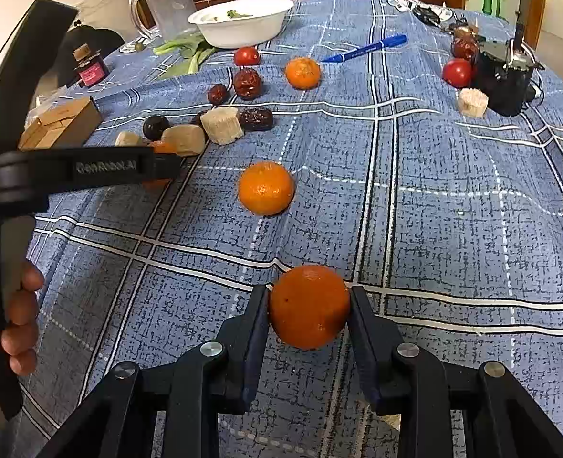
### the camera and pixel (538, 185) more than 11 centimeters apart? Write 1 for yes and 0 for no.
1

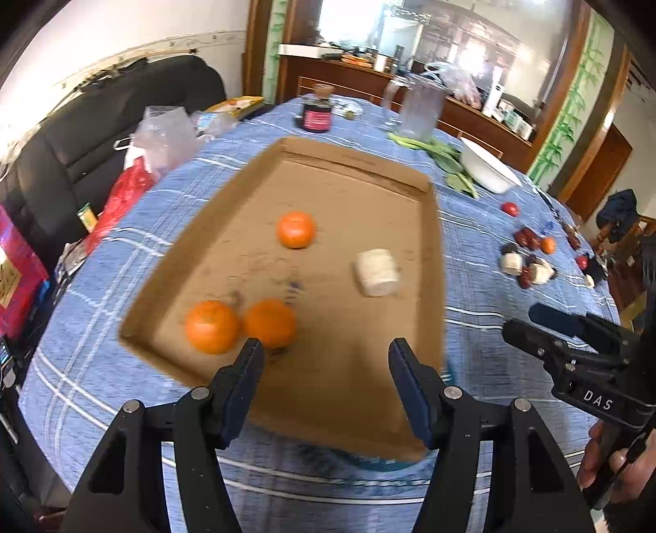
### the camera and pixel (442, 145) more than 61 centimeters apart? Write 1 for yes and 0 for no.
0

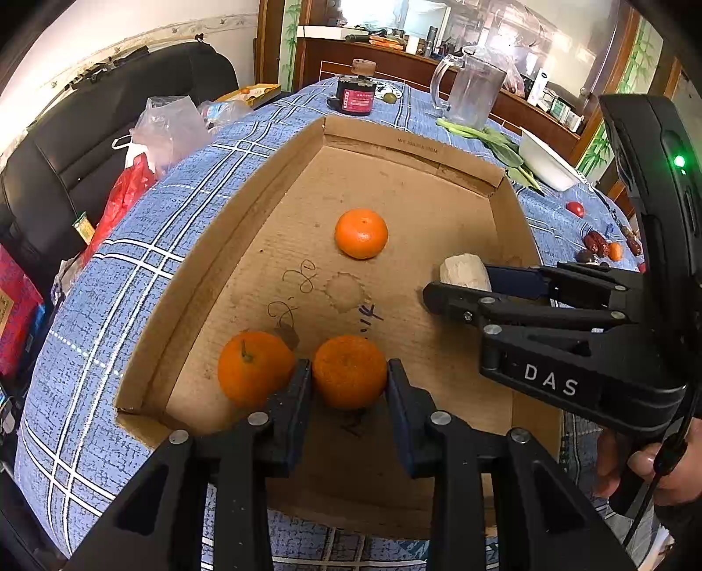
### the camera and pixel (518, 215) more than 11 centimeters apart? Write 1 for yes and 0 for no.
1

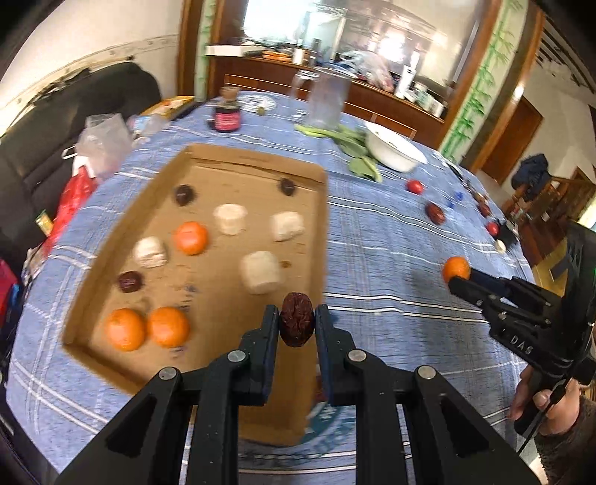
### the camera and pixel (213, 211) more than 49 centimeters apart? Write 1 for yes and 0 for no.
0

